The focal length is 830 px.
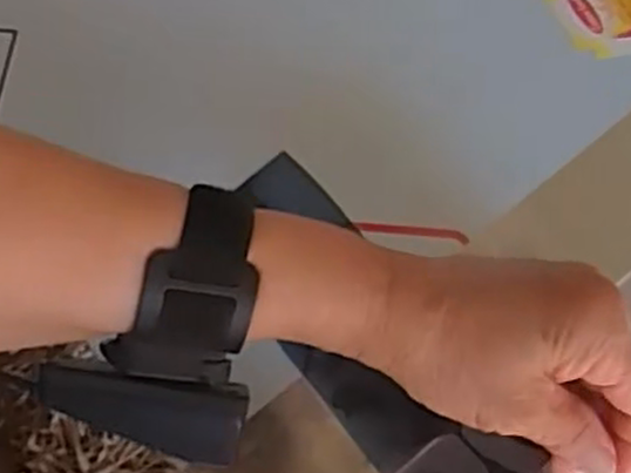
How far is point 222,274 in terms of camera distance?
263 mm

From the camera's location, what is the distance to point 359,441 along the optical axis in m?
0.350

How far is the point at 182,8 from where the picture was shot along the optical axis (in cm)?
44.0

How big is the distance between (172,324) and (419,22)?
0.230 meters

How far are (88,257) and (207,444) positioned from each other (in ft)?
0.270

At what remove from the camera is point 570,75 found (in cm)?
40.4

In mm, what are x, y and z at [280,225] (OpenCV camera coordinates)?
(-11, -3, 280)

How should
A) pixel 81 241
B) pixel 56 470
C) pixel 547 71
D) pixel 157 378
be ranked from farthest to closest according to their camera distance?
pixel 56 470, pixel 547 71, pixel 157 378, pixel 81 241

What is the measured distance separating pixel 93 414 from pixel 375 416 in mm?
119

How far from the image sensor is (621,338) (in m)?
0.273

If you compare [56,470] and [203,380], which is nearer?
[203,380]

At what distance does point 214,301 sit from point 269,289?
18mm

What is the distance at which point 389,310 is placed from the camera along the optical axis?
0.901 feet

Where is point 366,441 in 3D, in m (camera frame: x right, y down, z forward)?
(0.022, 0.087, 0.349)

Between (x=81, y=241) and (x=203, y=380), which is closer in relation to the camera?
(x=81, y=241)

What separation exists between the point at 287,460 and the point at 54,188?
164 millimetres

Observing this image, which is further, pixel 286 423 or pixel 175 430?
pixel 286 423

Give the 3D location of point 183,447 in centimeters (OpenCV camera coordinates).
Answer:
(-4.6, 7.4, 29.4)

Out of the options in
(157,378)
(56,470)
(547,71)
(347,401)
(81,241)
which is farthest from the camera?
(56,470)

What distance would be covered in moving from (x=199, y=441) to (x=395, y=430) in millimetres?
92

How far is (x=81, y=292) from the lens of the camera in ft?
0.844

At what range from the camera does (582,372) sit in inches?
10.91

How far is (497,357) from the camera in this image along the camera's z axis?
0.889 feet
